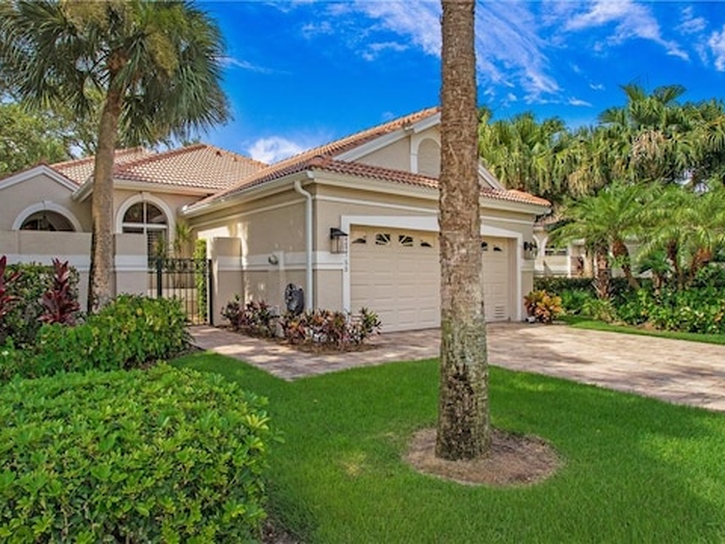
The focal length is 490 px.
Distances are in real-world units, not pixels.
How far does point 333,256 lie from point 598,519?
820 centimetres

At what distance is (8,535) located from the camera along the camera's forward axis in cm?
187

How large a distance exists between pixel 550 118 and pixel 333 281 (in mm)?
13755

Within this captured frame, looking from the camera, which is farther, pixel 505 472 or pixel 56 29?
pixel 56 29

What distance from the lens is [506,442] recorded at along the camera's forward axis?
4.86 metres

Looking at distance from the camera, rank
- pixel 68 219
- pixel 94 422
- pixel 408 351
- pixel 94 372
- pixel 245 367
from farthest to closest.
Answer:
pixel 68 219
pixel 408 351
pixel 245 367
pixel 94 372
pixel 94 422

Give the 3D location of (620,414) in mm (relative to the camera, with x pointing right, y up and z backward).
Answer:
(2908, -1622, -5811)

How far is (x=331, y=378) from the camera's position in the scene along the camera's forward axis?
23.9 feet

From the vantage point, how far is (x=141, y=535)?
2128mm

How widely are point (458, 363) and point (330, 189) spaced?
7.41 m

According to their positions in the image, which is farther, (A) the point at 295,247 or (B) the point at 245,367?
(A) the point at 295,247

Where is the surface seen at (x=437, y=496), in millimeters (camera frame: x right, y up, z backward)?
(544, -1658, -3677)

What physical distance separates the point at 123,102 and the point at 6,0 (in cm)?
267

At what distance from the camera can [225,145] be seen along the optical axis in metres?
22.4

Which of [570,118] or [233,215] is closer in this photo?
[233,215]

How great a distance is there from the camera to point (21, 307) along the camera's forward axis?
302 inches

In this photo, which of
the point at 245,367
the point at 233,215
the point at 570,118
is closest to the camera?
the point at 245,367

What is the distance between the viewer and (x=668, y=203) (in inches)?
540

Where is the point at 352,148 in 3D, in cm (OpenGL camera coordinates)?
(-28, 321, -1279)

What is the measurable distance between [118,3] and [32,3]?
168 cm

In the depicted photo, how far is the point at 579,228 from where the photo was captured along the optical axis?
1488 cm

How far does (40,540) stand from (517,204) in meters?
14.7

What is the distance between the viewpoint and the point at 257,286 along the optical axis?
1288 centimetres
